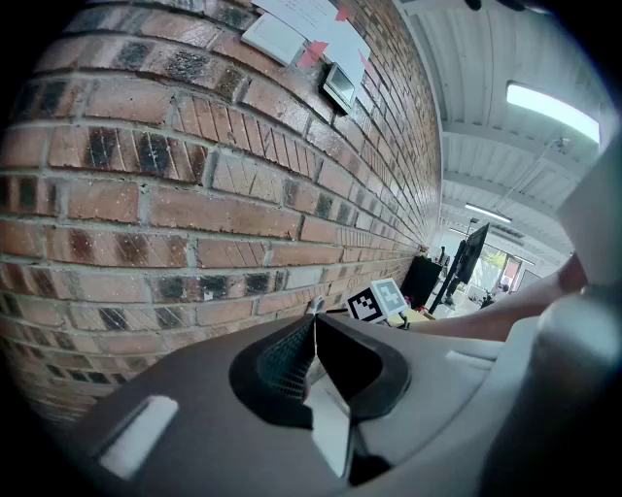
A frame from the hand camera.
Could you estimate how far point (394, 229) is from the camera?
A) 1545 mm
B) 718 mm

B

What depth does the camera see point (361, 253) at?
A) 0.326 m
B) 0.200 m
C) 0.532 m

C

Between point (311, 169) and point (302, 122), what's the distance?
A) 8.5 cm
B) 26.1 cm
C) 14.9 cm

A

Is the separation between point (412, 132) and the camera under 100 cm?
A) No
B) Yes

B

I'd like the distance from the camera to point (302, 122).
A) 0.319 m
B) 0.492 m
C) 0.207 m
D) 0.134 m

C

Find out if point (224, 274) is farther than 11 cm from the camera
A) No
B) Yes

B

